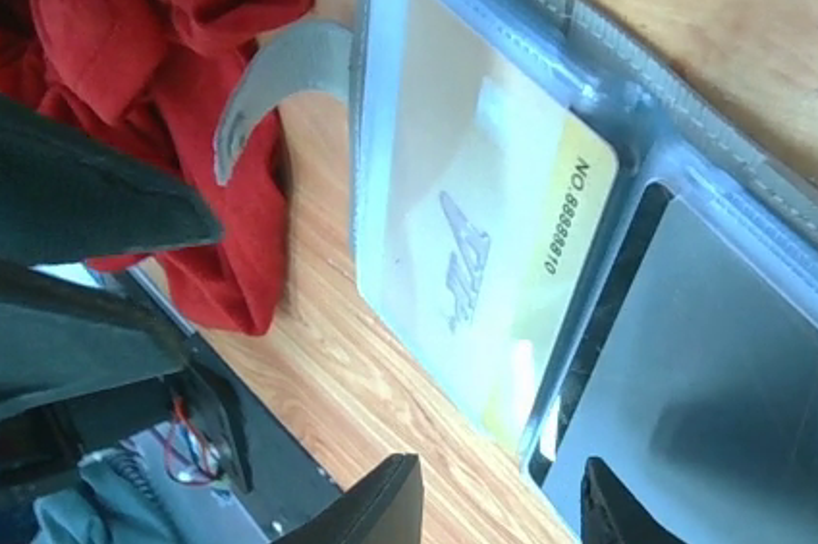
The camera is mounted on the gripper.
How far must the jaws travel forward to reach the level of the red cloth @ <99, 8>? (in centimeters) roughly 15.1 cm
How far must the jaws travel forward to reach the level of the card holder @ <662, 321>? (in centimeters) roughly 1.0 cm
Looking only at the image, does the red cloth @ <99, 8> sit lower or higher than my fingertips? higher
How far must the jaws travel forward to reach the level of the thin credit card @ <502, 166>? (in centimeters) roughly 3.9 cm
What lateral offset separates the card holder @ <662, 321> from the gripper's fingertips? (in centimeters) 2.8 cm right
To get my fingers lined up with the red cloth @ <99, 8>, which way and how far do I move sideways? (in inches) 4.7 in left
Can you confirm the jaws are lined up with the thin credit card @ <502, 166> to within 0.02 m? no
